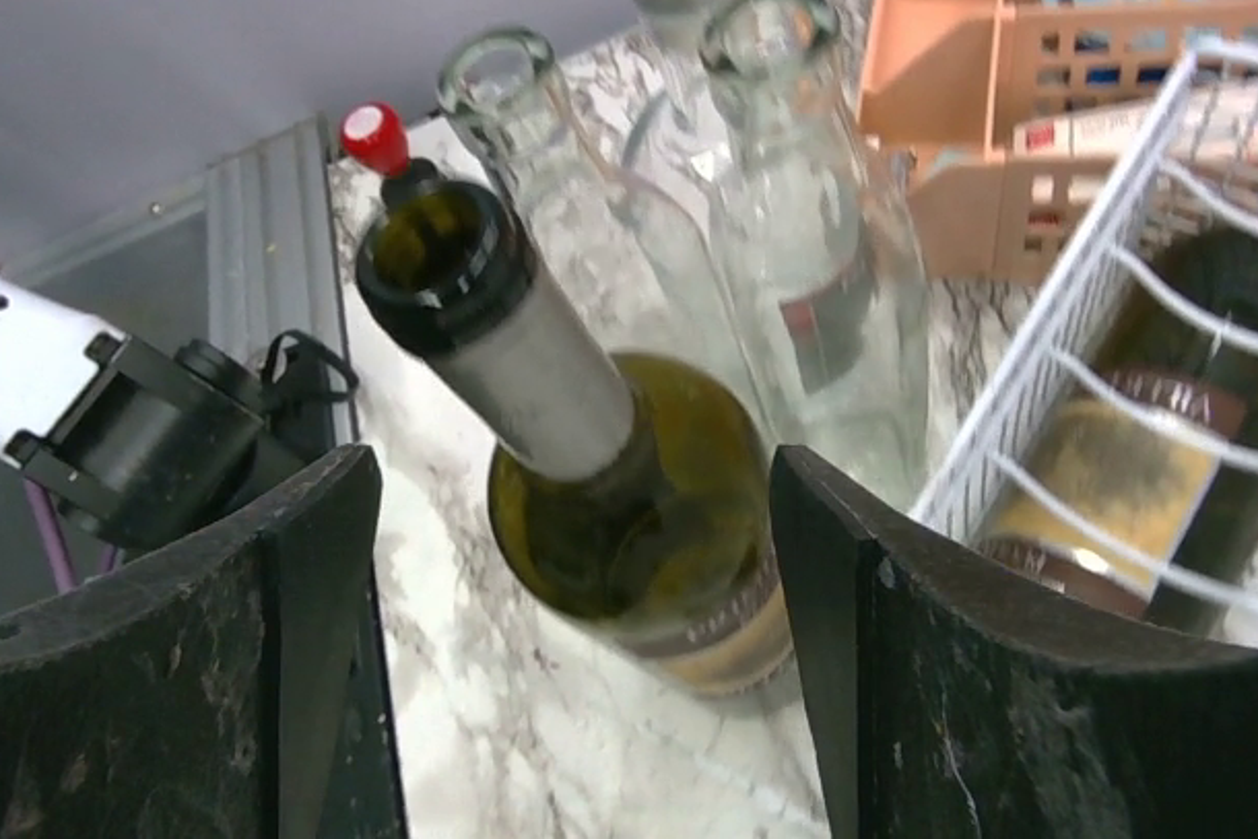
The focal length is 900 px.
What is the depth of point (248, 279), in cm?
57.7
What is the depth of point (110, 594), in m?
0.09
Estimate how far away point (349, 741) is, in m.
0.41
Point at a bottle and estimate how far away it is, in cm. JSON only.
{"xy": [632, 462], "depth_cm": 19.2}
